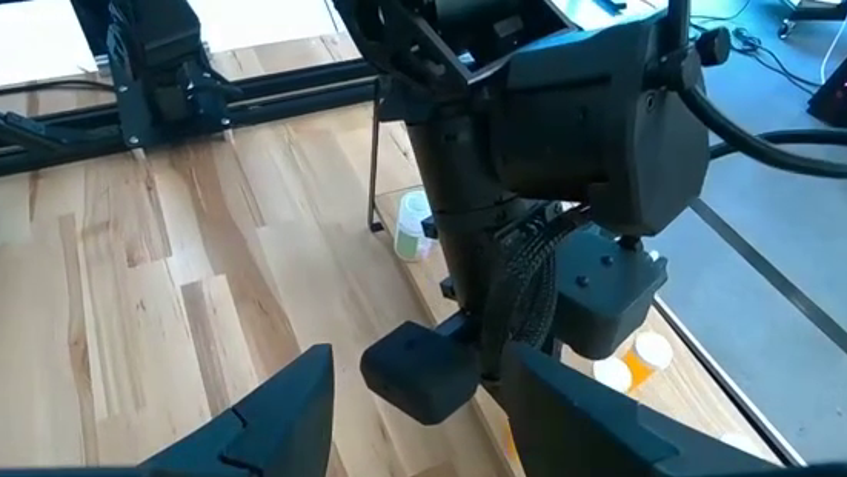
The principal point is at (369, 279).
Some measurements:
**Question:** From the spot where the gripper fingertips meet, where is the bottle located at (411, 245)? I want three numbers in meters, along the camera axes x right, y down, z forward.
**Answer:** (0.018, -0.047, 0.339)

